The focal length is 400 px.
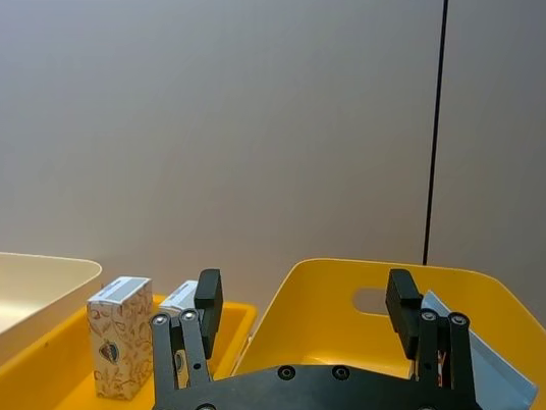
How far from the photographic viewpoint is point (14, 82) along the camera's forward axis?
508mm

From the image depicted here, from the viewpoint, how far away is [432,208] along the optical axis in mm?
435

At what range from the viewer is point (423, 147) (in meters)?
0.424

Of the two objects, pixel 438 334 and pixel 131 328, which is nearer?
pixel 438 334

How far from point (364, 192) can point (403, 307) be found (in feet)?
0.986

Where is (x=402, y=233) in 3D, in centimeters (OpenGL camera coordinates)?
(14.6, -3.1, -44.7)

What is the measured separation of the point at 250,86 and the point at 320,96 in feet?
0.262

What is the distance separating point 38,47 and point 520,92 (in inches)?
21.75

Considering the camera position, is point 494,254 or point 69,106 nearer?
point 494,254

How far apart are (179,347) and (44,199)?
47.9 centimetres

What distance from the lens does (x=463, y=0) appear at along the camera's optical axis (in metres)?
0.389

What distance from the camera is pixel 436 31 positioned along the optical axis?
1.313 feet

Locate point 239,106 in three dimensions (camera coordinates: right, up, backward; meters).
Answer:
(-0.037, 0.112, -0.456)

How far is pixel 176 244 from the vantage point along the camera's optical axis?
507mm

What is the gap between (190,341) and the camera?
139 millimetres

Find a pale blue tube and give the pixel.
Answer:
[495, 377]

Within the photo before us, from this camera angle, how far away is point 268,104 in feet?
1.472

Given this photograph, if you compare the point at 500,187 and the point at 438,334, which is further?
the point at 500,187
